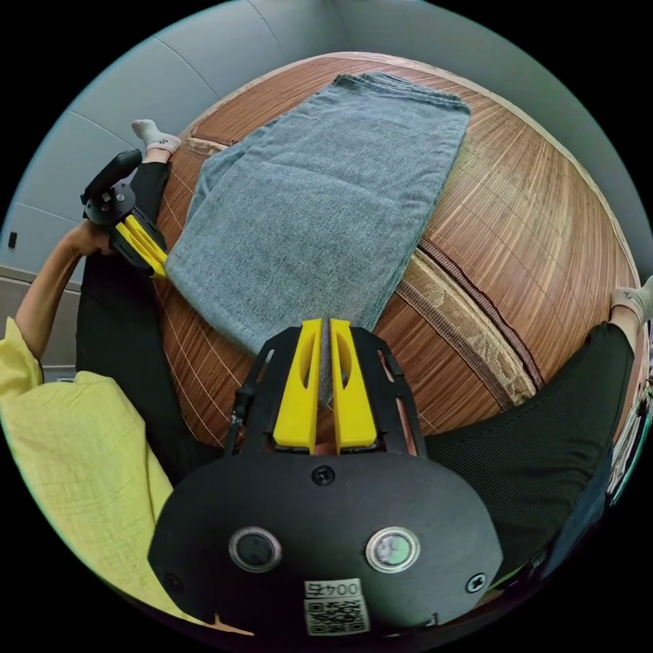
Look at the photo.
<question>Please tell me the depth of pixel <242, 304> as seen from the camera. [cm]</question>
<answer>22.7 centimetres</answer>
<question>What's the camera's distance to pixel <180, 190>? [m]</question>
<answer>0.315 metres</answer>
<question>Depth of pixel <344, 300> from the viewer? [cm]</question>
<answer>19.8 centimetres</answer>
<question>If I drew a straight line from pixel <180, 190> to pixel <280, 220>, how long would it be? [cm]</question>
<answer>39.2 centimetres</answer>
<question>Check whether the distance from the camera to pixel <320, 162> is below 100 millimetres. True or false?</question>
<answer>false</answer>
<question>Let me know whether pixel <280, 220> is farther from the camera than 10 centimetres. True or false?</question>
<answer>true</answer>
